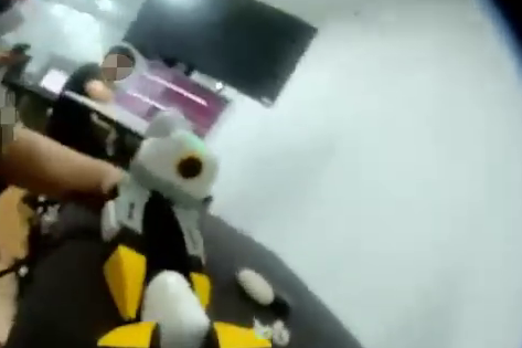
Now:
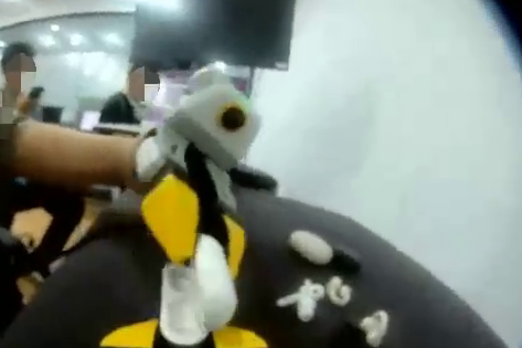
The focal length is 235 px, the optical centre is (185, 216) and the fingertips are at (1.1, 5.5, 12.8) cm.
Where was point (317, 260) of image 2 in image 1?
[261, 300]
